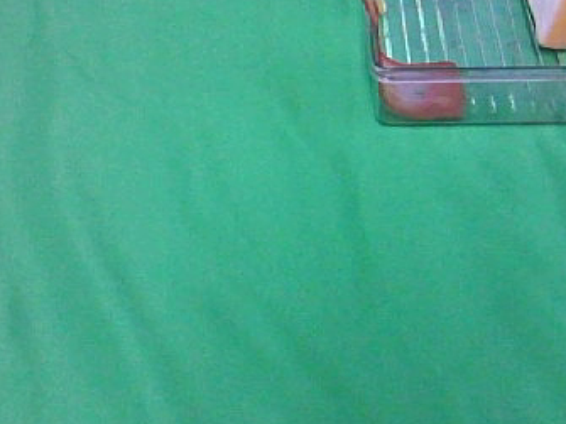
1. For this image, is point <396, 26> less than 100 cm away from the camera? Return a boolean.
True
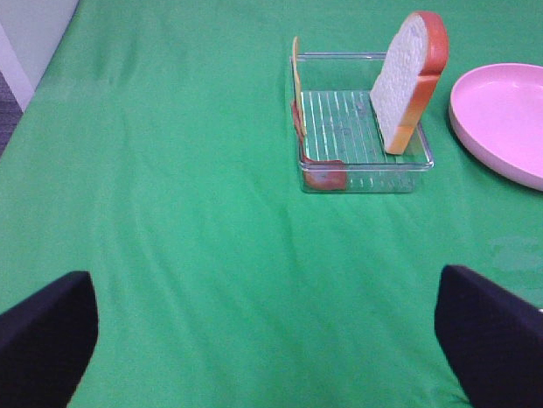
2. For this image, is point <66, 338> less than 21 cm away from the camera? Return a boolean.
True
